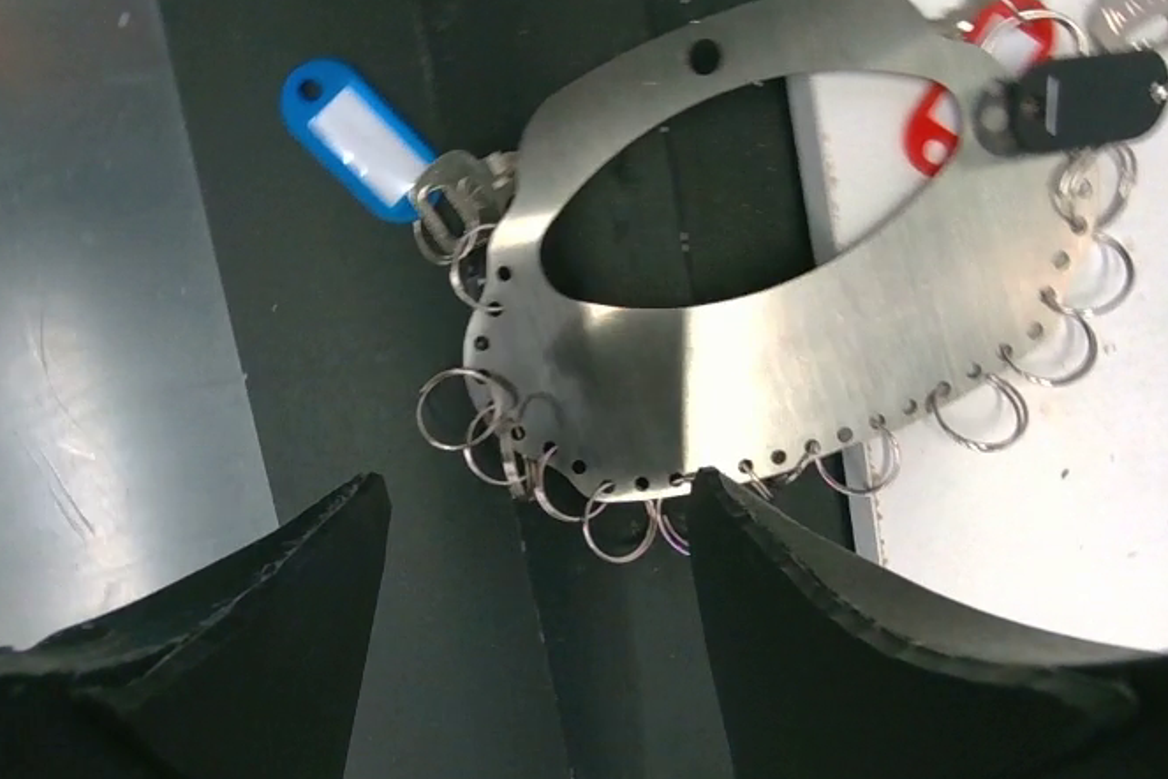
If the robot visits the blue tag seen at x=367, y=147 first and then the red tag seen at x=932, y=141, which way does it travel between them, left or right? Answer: Right.
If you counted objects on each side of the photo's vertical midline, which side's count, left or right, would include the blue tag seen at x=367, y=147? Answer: Left.
